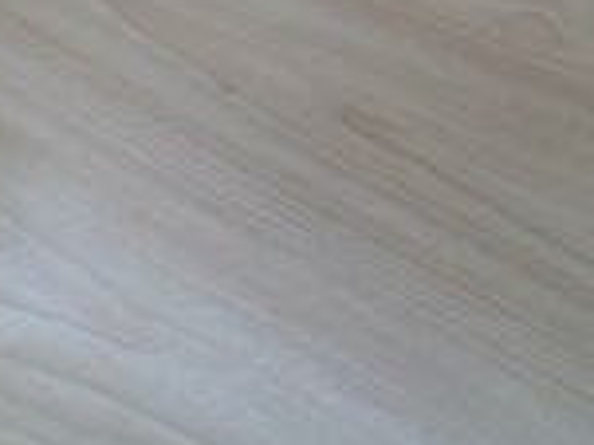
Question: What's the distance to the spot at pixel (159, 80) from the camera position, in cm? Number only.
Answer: 26.4

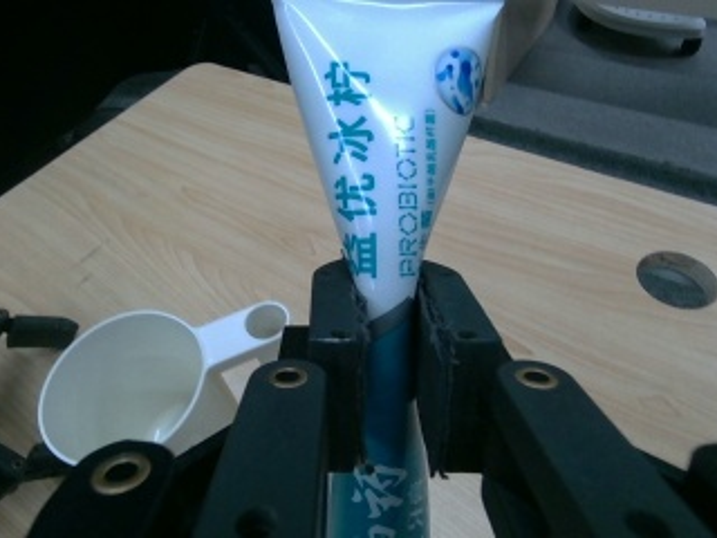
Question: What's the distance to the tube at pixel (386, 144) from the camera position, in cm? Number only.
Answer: 8.0

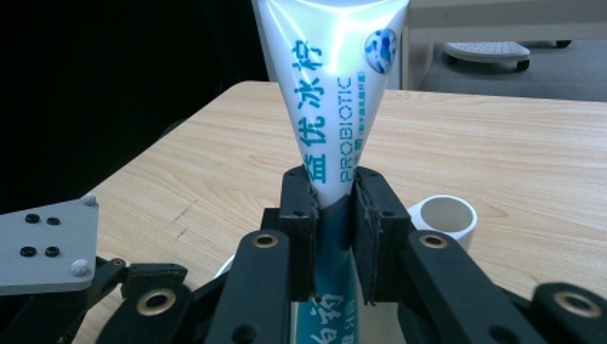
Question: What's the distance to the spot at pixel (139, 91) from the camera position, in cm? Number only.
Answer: 133.5

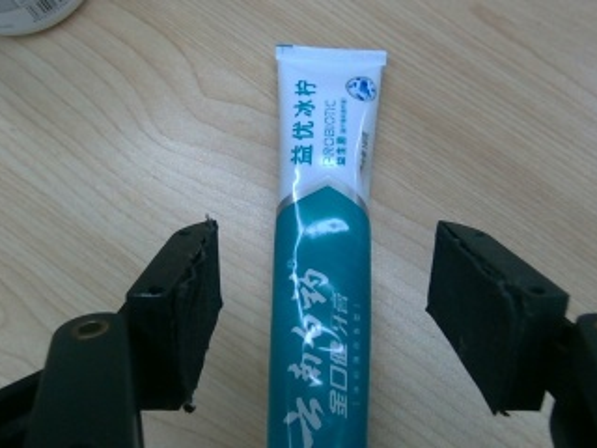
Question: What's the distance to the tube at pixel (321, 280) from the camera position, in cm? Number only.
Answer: 13.4

